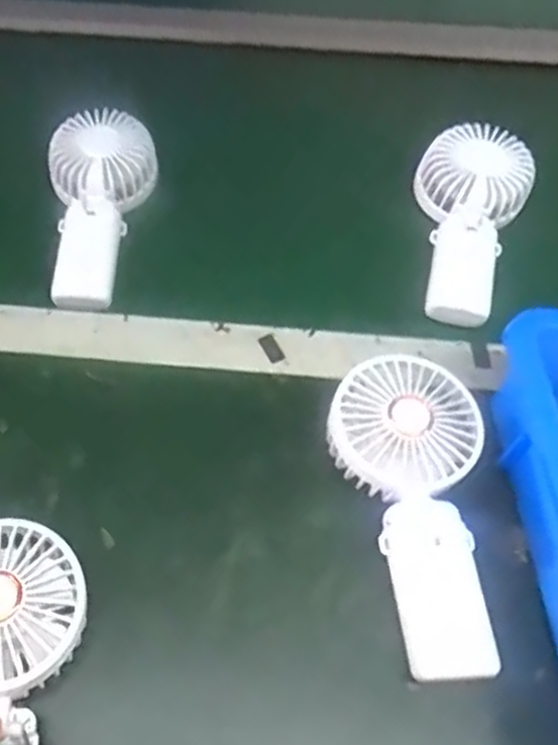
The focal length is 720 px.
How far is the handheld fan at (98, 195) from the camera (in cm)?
55.8
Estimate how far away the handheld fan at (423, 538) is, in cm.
40.9
